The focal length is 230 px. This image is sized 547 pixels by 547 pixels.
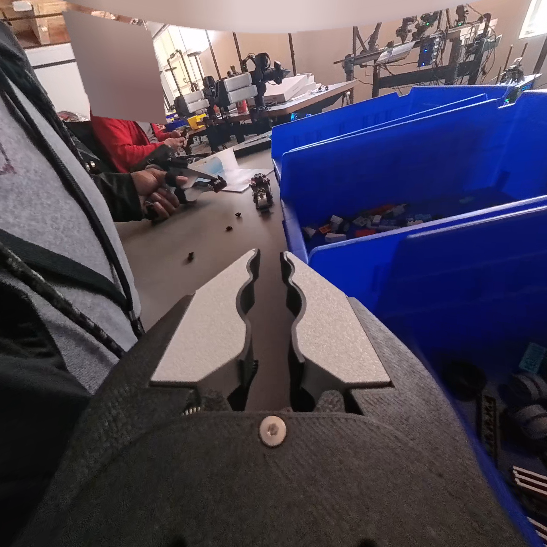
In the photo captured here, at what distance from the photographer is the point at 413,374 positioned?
0.221ft

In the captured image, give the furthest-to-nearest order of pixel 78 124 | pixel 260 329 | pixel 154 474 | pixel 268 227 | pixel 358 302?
pixel 78 124 > pixel 268 227 > pixel 260 329 > pixel 358 302 > pixel 154 474

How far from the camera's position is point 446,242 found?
120 millimetres

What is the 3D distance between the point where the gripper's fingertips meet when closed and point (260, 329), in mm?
99

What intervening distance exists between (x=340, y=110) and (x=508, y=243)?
44.2cm

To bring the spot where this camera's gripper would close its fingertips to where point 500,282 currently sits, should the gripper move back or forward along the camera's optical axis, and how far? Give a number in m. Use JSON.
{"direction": "back", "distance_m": 0.020}

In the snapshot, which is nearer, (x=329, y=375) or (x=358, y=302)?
(x=329, y=375)

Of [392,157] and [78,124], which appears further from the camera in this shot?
[78,124]

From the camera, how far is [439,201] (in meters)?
0.310

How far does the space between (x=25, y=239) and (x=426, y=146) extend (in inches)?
15.44

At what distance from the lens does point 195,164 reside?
785 millimetres

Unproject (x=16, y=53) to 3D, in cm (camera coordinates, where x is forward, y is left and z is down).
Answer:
(20.3, 22.7, -19.4)

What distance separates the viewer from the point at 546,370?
0.474 ft

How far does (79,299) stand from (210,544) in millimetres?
188

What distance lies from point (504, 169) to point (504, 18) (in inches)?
148.29

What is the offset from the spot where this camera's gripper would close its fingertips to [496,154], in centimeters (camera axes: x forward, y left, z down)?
(13.4, -28.0, -13.4)

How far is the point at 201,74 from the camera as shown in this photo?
4812 millimetres

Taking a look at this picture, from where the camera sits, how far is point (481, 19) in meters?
2.006

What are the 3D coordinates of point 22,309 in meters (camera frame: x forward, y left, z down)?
(0.124, 0.135, 0.020)

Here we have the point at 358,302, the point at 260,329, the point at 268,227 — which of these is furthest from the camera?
the point at 268,227

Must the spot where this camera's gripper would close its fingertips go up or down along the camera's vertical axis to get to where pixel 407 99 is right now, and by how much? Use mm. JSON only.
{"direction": "up", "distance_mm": 318}

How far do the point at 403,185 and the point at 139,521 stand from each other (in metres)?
0.369

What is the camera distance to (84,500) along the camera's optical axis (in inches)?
1.60

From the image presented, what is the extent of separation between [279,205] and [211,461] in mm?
409

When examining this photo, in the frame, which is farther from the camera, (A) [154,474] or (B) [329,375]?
(B) [329,375]

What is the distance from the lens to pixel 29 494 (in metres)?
0.106

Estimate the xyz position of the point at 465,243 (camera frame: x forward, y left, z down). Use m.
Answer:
(0.120, -0.101, -0.016)
